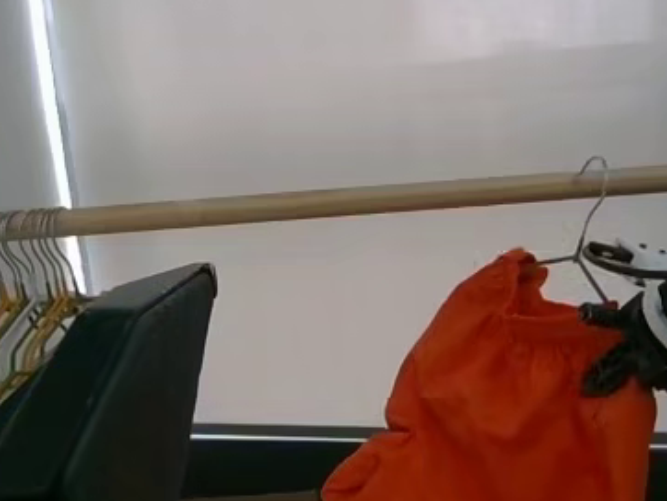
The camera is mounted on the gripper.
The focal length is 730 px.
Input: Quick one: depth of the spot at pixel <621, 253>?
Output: ~0.504 meters.
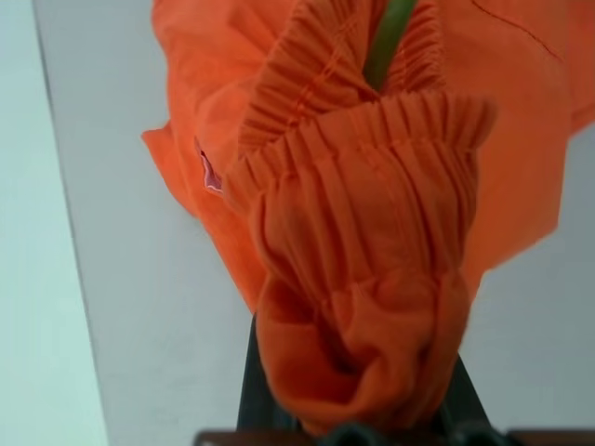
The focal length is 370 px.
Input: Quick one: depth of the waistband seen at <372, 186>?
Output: ~0.066 meters.
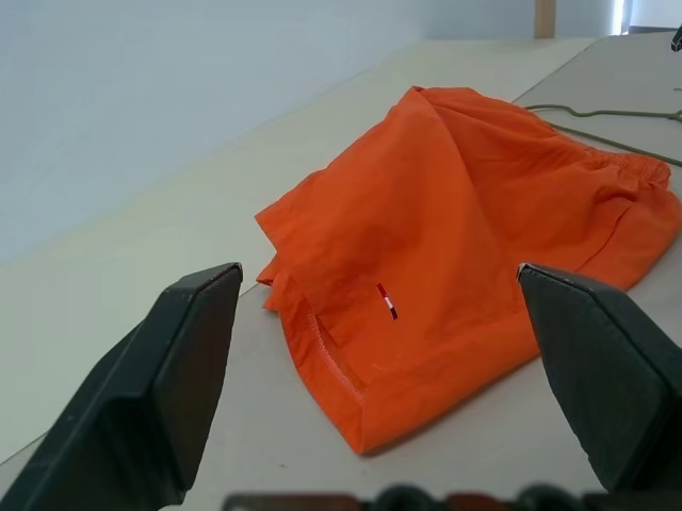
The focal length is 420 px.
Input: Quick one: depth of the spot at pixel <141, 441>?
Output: ~0.062 meters.
